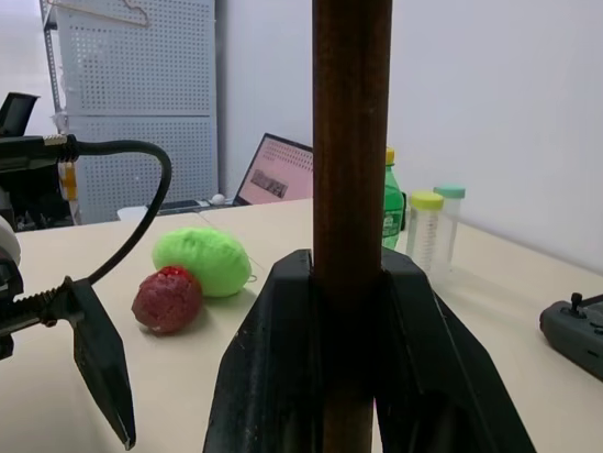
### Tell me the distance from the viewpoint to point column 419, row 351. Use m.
The depth is 0.062 m.

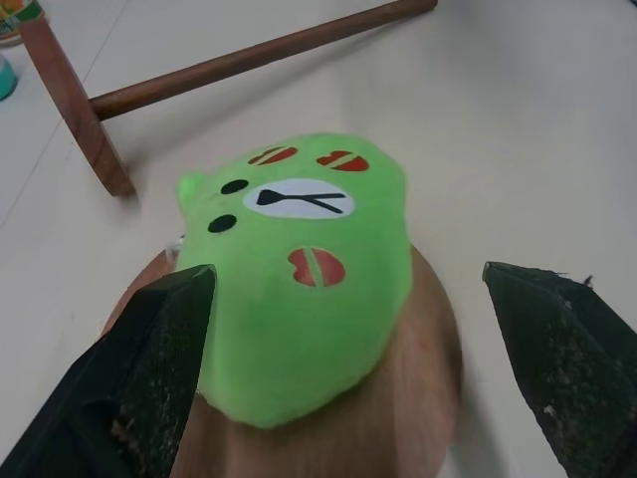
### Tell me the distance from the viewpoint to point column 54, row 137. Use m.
The depth is 0.292 m.

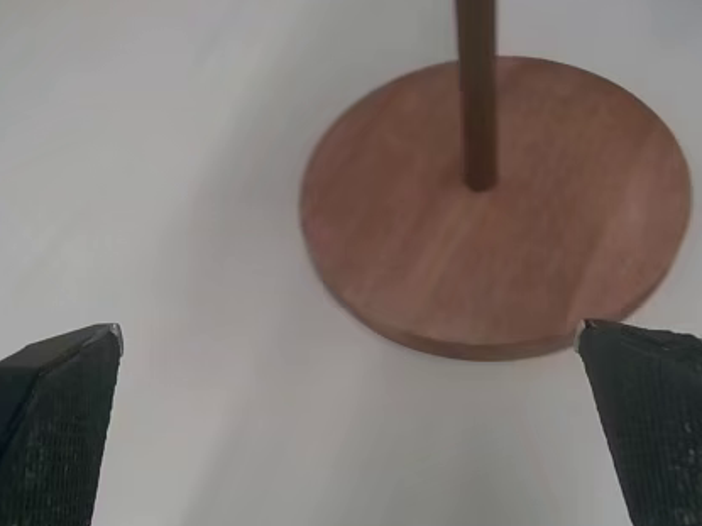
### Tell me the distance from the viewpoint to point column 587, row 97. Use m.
The depth is 0.274 m.

